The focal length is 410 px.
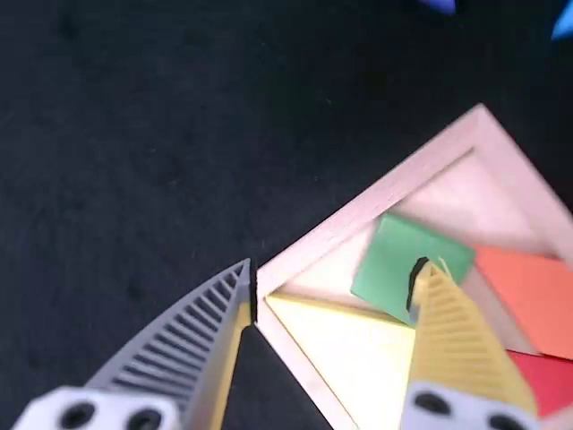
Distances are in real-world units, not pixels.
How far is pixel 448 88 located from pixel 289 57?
6.3 cm

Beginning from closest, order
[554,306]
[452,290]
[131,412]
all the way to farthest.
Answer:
[131,412] → [452,290] → [554,306]

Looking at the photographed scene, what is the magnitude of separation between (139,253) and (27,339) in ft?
0.277

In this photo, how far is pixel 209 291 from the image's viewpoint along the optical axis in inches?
4.39

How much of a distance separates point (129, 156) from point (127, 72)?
3.7 centimetres

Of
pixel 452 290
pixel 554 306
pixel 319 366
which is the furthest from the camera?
pixel 319 366

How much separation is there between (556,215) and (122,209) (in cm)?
18.0

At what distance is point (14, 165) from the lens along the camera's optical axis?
0.205m

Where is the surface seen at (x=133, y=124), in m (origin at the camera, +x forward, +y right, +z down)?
(0.186, -0.065, -0.039)

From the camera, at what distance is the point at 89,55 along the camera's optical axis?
0.187 meters

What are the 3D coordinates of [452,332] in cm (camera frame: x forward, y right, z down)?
(9.6, 4.1, 2.9)

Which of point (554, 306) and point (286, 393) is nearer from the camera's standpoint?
point (554, 306)

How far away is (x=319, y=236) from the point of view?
17.0 centimetres

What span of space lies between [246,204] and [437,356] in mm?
107

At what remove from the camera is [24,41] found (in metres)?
0.194

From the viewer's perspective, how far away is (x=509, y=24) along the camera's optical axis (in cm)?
14.6

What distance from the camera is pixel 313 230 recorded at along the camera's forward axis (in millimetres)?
171

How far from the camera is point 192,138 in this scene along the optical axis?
7.10 inches

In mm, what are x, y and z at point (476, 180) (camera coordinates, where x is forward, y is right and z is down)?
(154, 75, -11)

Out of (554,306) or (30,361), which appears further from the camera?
(30,361)

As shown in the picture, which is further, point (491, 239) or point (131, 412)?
point (491, 239)

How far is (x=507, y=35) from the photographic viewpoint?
14.7cm
